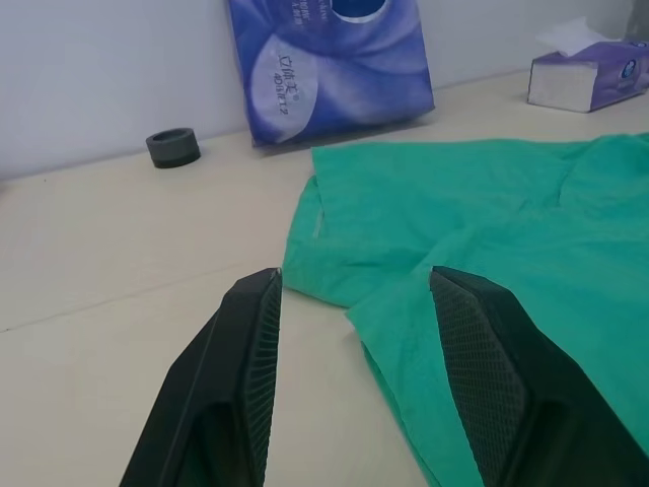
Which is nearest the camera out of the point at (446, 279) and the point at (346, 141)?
point at (446, 279)
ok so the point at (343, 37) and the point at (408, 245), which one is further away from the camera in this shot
point at (343, 37)
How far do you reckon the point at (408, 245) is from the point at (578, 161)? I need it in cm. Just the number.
19.5
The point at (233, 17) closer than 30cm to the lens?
no
